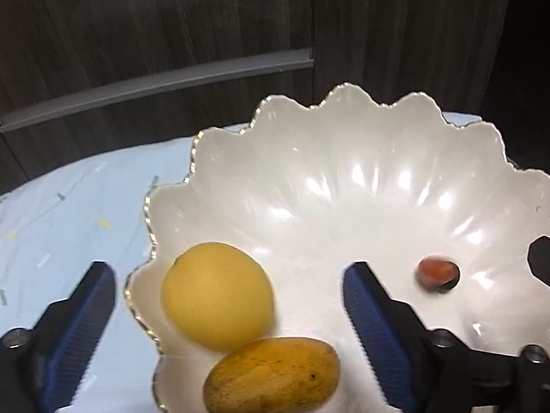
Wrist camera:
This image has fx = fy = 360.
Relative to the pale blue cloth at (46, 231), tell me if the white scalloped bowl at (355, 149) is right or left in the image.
right
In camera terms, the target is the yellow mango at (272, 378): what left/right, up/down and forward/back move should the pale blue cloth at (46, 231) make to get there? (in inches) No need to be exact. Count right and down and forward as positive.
+7, +2, -5
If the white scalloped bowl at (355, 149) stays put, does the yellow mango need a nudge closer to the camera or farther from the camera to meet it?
farther
